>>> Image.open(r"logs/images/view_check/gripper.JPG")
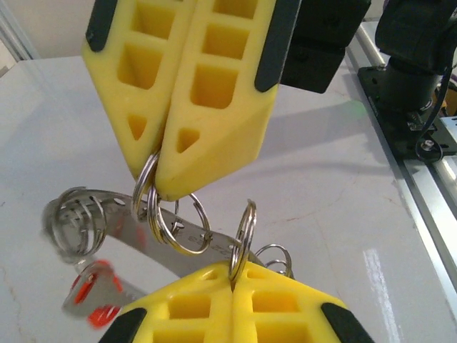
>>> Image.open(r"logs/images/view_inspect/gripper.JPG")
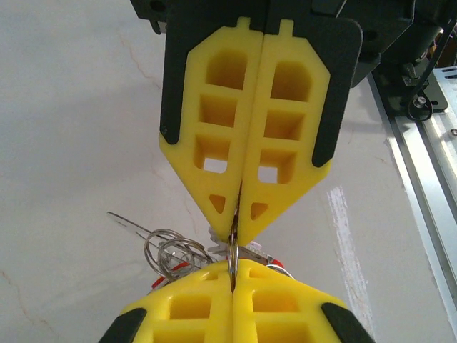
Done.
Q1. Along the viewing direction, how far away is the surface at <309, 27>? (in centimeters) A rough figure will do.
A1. 8cm

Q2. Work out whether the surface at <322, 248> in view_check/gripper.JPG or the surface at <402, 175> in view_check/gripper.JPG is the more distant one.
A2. The surface at <402, 175> in view_check/gripper.JPG

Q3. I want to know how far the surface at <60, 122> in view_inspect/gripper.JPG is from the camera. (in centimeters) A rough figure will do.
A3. 33cm

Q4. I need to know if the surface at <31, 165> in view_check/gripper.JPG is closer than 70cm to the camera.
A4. Yes

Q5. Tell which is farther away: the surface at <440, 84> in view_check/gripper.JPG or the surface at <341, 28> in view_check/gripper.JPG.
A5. The surface at <440, 84> in view_check/gripper.JPG

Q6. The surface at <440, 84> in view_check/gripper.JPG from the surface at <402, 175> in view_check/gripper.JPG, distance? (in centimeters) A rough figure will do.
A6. 14cm

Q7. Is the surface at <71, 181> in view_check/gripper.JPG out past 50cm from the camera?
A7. No

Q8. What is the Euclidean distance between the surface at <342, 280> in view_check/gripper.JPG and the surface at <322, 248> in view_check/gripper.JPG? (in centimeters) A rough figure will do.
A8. 3cm

